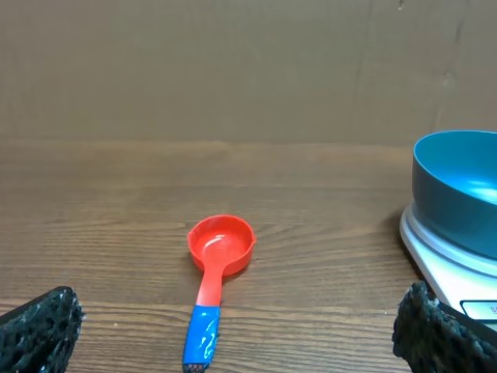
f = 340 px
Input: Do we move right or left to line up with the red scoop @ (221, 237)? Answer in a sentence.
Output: The lateral correction needed for the red scoop @ (221, 237) is to the left.
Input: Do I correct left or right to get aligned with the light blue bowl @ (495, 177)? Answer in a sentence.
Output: The side of the gripper that the light blue bowl @ (495, 177) is on is the right.
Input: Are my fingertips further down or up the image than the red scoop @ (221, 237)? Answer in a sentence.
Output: In the image, the fingertips appear further down.
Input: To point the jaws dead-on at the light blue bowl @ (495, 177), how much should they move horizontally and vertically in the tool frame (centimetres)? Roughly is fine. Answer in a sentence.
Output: The in-plane displacement from the gripper axis to the light blue bowl @ (495, 177) amounts to 28cm to the right and 8cm down.
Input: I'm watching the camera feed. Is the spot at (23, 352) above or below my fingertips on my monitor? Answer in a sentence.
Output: The spot at (23, 352) appears below the fingertips in the image.
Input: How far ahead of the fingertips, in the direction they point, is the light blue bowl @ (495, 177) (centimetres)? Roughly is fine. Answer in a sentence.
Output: Counting only the direction the gripper points, the light blue bowl @ (495, 177) is ahead of the jaw tips by 27cm.
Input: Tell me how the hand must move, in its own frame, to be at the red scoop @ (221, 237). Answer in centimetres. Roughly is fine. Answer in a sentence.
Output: The TCP reaches the red scoop @ (221, 237) after a tool-frame translation of 2cm to the left, 13cm down and 22cm forward.
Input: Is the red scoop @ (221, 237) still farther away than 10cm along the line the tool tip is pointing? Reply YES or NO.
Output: YES.
